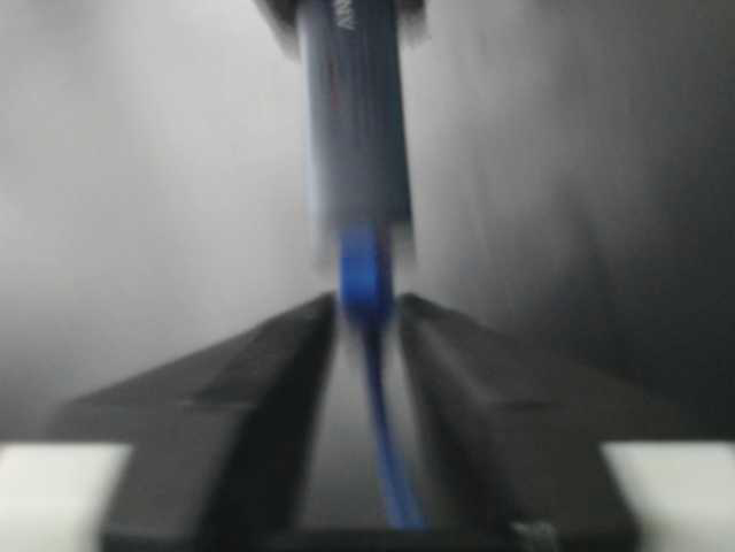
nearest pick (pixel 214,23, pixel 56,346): pixel 56,346
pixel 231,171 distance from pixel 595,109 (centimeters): 13.4
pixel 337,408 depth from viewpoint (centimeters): 23.3
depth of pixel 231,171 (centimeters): 28.4
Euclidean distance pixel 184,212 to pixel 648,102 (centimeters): 17.0
